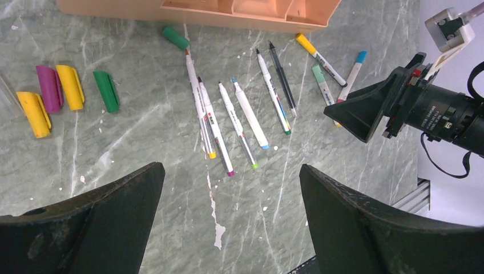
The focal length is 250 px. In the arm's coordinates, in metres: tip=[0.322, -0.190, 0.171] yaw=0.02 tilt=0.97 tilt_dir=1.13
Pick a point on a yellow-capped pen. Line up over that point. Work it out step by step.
Yellow-capped pen: at (29, 98)
Going straight down, the gripper lands at: (160, 146)
Gap right in the image ≈ -0.115 m
Gap up in the image ≈ 0.046 m
Image right, in the arm's axes = (cos(yaw), sin(yaw)) = (cos(0.02), sin(0.02)) = (1.000, 0.020)
Image up, in the arm's axes = (-sin(yaw), cos(yaw)) = (-0.020, 1.000)
Move = gap right · image right + gap up · image up = -0.115 · (1.000, 0.020) + 0.046 · (-0.020, 1.000) = (-0.116, 0.044) m
Goal = tip + move = (0.322, -0.190) + (-0.116, 0.044) = (0.206, -0.146) m
Distance to move = √((-0.116)² + 0.044²) = 0.124 m
Lined up before moving (within 0.02 m)? 0.124 ≥ 0.02, so no
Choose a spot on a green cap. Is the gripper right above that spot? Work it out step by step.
Green cap: at (170, 34)
Going straight down, the gripper lands at: (160, 146)
Gap right in the image ≈ 0.008 m
Gap up in the image ≈ 0.125 m
Image right, in the arm's axes = (cos(yaw), sin(yaw)) = (cos(0.02), sin(0.02)) = (1.000, 0.020)
Image up, in the arm's axes = (-sin(yaw), cos(yaw)) = (-0.020, 1.000)
Move = gap right · image right + gap up · image up = 0.008 · (1.000, 0.020) + 0.125 · (-0.020, 1.000) = (0.005, 0.125) m
Goal = tip + move = (0.322, -0.190) + (0.005, 0.125) = (0.327, -0.065) m
Distance to move = √(0.005² + 0.125²) = 0.125 m
Lined up (within 0.02 m)? 0.125 ≥ 0.02, so no
